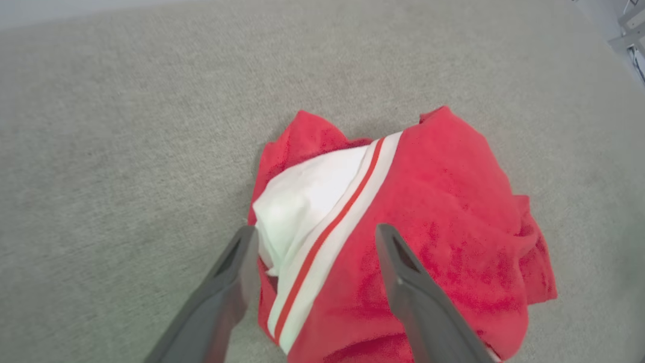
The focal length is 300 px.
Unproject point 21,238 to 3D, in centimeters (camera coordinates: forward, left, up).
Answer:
(15.4, 16.4, -3.1)

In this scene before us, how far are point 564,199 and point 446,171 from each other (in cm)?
20.2

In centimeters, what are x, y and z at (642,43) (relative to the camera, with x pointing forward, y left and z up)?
(110.0, -126.6, 54.6)

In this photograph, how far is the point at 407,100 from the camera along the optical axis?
0.25m

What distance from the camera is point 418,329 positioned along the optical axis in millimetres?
69

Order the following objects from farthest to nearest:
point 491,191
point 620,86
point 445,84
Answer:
point 620,86 → point 445,84 → point 491,191

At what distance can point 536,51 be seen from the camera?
350 millimetres

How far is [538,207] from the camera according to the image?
26.1 cm

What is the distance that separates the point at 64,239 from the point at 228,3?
0.709 ft

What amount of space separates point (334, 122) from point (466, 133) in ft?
0.31

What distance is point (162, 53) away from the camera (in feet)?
0.71

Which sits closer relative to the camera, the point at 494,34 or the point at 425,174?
the point at 425,174

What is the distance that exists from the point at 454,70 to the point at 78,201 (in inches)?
12.49

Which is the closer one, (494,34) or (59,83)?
(59,83)

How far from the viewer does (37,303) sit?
145 mm

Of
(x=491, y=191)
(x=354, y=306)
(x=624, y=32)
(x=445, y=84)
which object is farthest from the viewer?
(x=624, y=32)

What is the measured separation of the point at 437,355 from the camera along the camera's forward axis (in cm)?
6.1

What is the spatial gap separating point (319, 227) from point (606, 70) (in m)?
0.51

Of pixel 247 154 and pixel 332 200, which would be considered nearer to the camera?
pixel 332 200

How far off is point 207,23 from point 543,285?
0.31m

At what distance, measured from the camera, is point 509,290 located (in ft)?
0.46

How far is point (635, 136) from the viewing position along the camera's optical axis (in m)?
0.37

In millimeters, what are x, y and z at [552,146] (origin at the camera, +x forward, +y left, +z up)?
(293, -231, 35)
